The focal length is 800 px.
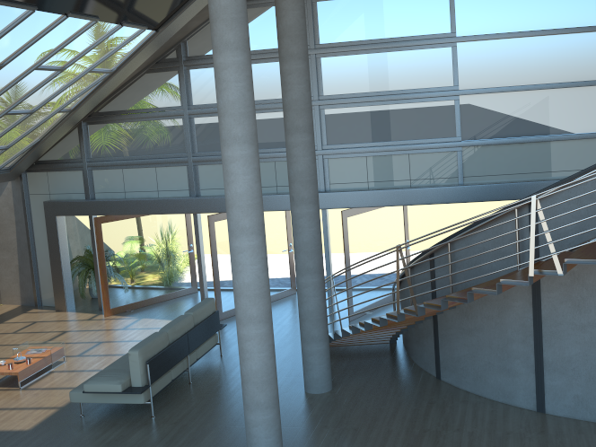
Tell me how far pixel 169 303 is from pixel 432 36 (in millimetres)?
7548

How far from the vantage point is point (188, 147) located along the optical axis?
15.0m

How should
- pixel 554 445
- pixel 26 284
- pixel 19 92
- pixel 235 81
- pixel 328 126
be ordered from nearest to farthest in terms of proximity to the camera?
pixel 235 81 < pixel 554 445 < pixel 19 92 < pixel 328 126 < pixel 26 284

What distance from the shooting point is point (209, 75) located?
14.7 metres

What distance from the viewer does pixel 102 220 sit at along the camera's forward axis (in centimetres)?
1563

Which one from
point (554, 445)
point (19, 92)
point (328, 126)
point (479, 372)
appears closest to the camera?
point (554, 445)

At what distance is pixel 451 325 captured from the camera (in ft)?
34.0

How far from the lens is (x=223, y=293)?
14882mm

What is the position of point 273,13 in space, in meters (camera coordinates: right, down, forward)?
(-0.44, -3.73, 14.07)

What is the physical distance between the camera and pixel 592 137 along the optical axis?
13273mm

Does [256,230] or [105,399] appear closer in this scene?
[256,230]

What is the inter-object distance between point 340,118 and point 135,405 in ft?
20.1

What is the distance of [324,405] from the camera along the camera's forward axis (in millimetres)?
10226

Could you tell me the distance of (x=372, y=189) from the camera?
1387 centimetres

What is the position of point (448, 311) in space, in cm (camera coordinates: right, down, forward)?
(197, 116, 1038)

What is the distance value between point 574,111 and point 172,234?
8397 millimetres

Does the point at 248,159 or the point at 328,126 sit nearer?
the point at 248,159

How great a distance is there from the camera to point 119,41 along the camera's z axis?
42.0ft

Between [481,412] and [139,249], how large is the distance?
8.80 m

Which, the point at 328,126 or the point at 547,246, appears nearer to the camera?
the point at 547,246

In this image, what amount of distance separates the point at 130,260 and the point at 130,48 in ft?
15.1

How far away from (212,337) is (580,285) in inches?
232

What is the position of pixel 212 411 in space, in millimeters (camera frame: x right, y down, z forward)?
(-1098, 2416, 10345)
